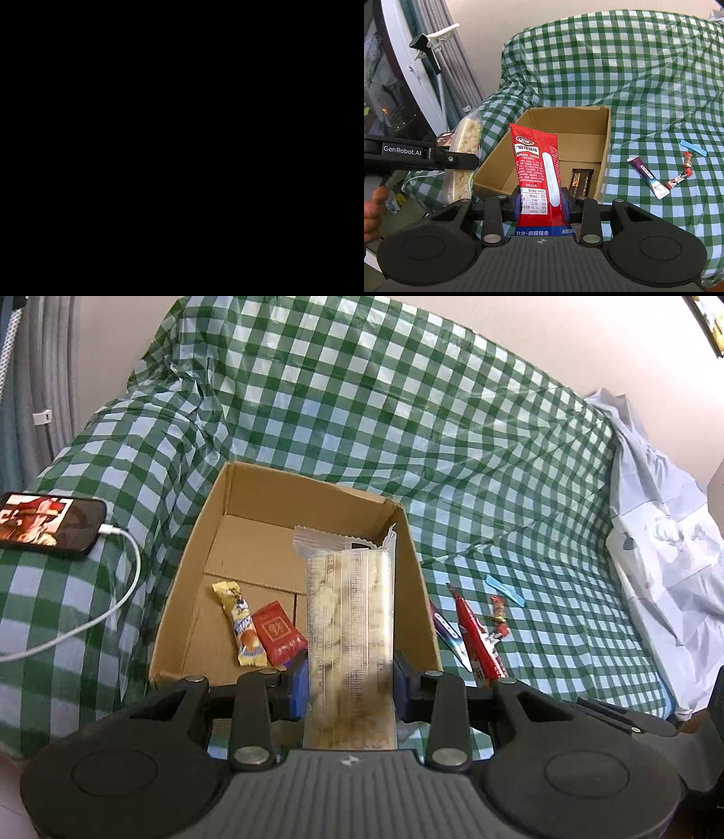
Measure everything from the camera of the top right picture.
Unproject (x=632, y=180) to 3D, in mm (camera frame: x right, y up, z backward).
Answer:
(235, -79, -391)

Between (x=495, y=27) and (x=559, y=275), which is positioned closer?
(x=559, y=275)

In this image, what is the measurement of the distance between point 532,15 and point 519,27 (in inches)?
3.99

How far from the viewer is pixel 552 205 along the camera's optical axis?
12.3 cm

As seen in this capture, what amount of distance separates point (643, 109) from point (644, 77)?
120 mm

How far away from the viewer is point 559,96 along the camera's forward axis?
705 mm

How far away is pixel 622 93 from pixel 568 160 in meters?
0.31

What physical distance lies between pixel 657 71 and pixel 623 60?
14.3 centimetres

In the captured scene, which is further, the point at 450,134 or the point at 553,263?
the point at 450,134

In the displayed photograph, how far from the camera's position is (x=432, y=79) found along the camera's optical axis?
2.547 ft

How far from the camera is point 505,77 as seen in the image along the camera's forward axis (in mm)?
858

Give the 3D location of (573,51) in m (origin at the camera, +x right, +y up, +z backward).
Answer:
(0.128, 0.401, -0.596)

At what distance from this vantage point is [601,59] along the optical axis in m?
0.57

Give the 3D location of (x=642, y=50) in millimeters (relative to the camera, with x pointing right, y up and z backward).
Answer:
(385, 385, -481)

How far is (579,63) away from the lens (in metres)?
0.61

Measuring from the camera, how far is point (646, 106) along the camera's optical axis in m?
0.52

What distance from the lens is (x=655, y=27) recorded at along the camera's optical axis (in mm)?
409

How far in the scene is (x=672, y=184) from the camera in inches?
12.80

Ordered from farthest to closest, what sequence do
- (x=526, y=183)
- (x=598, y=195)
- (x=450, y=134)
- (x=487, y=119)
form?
(x=487, y=119) > (x=450, y=134) > (x=598, y=195) > (x=526, y=183)

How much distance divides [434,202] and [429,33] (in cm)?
95.4

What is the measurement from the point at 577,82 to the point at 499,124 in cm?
35.7

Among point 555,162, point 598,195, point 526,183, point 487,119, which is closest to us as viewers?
point 526,183

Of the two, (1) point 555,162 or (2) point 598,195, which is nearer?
(1) point 555,162
